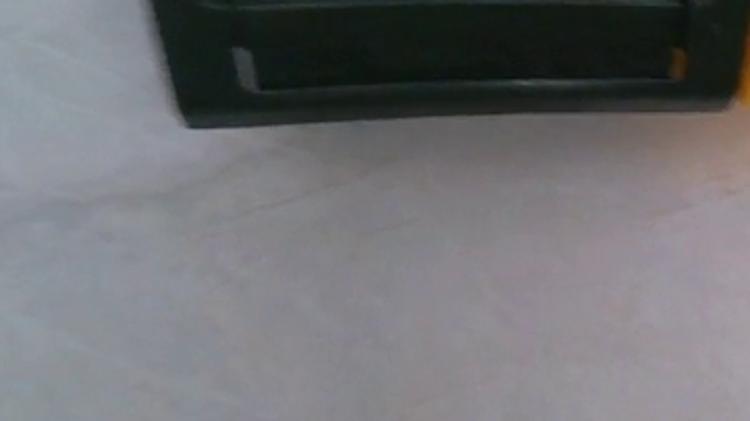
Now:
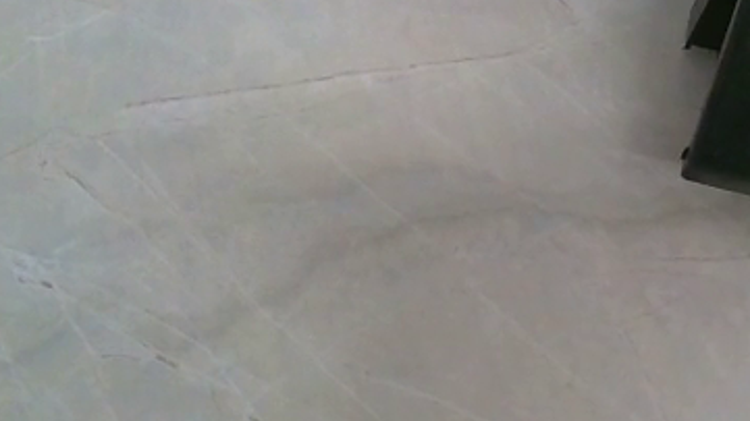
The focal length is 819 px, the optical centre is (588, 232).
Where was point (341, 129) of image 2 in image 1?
out of view
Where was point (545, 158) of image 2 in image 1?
[70, 143]
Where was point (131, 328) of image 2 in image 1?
out of view
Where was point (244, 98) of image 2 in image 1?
out of view
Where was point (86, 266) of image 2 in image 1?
out of view
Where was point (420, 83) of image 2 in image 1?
out of view
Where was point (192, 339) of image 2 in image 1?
out of view
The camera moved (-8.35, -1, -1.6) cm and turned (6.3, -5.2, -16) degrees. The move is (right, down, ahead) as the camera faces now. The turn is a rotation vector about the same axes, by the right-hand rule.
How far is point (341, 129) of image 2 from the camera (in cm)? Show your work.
In image 1: out of view, so can't triangulate
Estimated depth: about 20.8 cm
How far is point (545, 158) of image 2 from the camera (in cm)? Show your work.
In image 1: (70, 143)
Lens distortion: small
With the camera's turn undone = (70, 143) rotated by (-6.3, 5.2, 16) degrees = (203, 114)
Parallax in x = 203 - 545 = -342 px
Pixels from centre = 203 - 588 = -385 px
Depth = (focal length * move right - pixels from centre * move ahead) / parallax = (819 * (-8.35) - (-385) * (-1.6)) / (-342) = (-6838.65 - 616) / (-342) = -7454.65 / (-342) = 21.8 cm
